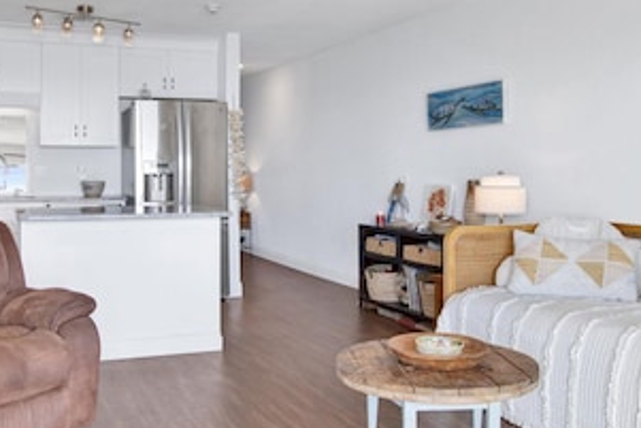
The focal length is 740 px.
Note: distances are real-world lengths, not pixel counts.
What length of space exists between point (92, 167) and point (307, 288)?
243 centimetres

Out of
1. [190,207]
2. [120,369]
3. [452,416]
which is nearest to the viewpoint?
[452,416]

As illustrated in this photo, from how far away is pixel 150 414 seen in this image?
3.61m

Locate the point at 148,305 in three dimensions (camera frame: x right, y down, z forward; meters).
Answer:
(-1.09, 0.57, 4.68)

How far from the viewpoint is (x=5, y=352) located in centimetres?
289

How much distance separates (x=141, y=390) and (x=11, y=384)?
116cm

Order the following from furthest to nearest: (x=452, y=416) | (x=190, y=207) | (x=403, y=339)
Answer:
1. (x=190, y=207)
2. (x=452, y=416)
3. (x=403, y=339)

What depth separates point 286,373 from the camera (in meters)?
4.33

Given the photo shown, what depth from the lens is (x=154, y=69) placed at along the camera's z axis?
707 centimetres

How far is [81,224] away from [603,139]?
10.5ft

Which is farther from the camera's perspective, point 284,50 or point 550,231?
point 284,50

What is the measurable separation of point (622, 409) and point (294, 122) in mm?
6079

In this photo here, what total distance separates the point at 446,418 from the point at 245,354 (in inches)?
61.9

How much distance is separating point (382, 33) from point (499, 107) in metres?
1.81

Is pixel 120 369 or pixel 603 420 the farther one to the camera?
pixel 120 369

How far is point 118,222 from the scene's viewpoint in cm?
457

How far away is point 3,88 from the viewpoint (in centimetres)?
651

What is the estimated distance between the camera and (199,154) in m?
6.84

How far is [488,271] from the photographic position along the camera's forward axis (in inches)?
167

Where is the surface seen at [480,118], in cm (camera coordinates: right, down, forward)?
(117, -71, 543)

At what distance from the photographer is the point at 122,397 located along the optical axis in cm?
387

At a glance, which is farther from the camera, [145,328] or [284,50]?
[284,50]

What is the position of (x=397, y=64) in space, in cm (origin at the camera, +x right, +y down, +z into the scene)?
(67, -132, 645)
